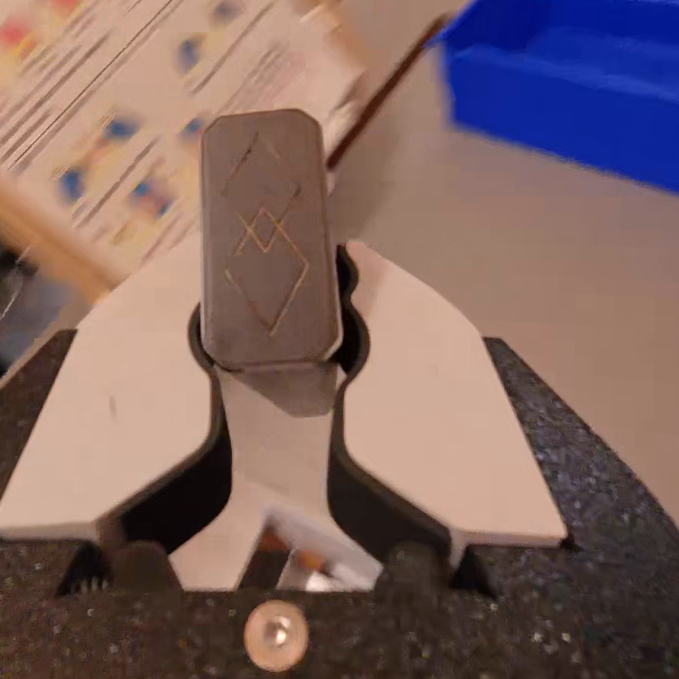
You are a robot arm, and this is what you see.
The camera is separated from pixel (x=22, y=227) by 296 millimetres.
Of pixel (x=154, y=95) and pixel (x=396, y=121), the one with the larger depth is pixel (x=396, y=121).
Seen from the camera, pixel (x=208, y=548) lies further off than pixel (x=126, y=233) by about 61 millimetres.
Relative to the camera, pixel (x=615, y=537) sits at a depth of 69 millimetres.
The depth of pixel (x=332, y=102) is 440 millimetres.
